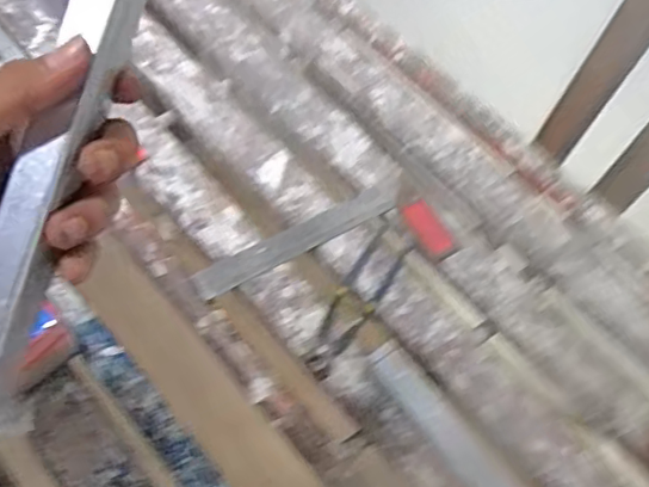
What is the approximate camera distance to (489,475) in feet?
2.321

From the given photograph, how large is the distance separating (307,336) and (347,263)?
107 mm

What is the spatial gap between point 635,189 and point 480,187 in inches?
34.88

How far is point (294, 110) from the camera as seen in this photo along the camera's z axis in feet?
2.995

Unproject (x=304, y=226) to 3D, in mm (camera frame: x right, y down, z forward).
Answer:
(-24, -21, 831)

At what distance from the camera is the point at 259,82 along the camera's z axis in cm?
93.0

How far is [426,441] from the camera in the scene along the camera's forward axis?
721mm

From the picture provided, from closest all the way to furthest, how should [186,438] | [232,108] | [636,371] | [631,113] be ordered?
[186,438], [636,371], [232,108], [631,113]

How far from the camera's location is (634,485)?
72.1 centimetres

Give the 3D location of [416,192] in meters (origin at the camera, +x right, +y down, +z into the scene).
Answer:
(0.118, -0.065, 0.873)

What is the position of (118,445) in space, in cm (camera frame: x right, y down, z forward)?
(-21.3, 20.9, 68.9)

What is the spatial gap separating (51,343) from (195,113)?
37.1 centimetres

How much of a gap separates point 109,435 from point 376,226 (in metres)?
0.392

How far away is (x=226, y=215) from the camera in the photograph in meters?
0.819

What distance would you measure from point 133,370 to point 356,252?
0.962ft

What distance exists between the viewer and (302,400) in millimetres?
731

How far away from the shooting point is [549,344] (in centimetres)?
79.7

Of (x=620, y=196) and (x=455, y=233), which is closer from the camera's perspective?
(x=455, y=233)

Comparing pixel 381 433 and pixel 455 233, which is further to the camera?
pixel 455 233

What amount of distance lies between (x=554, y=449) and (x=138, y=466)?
17.16 inches

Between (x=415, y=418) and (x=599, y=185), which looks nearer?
(x=415, y=418)

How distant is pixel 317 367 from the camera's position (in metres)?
0.736

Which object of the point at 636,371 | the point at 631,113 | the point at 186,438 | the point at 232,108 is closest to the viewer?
the point at 186,438
